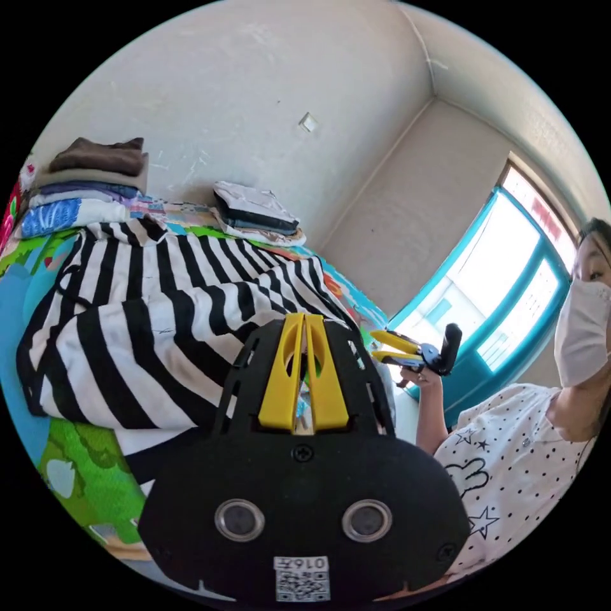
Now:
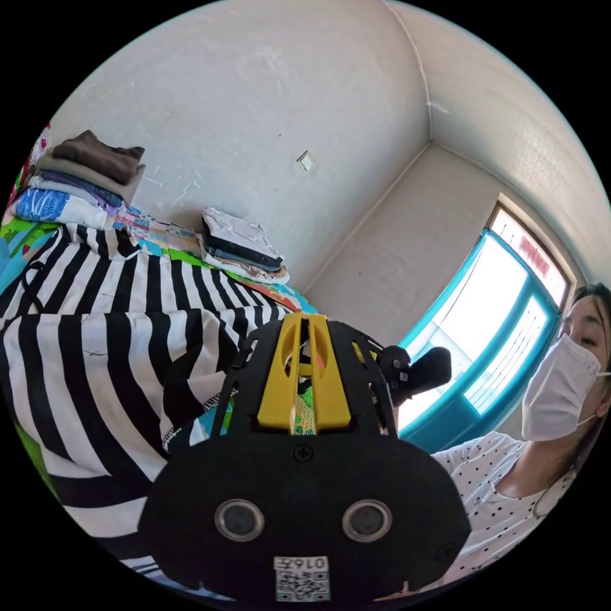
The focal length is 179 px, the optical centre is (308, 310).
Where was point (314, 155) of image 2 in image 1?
[315, 116]
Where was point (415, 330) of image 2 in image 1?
[430, 284]
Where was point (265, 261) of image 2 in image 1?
[282, 225]
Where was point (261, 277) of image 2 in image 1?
[280, 241]
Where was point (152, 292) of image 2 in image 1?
[191, 268]
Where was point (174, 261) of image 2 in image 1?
[200, 237]
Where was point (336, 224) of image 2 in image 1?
[345, 181]
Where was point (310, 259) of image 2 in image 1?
[322, 218]
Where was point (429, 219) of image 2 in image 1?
[440, 173]
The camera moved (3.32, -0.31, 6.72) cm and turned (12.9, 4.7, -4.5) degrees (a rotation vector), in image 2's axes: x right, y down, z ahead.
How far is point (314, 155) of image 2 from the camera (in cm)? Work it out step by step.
In image 1: (315, 116)
Lens distortion: too large to triangulate
Estimated depth ≈ 94.7 cm
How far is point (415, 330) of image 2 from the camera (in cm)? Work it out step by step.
In image 1: (430, 284)
Lens distortion: too large to triangulate
Estimated depth ≈ 162.3 cm
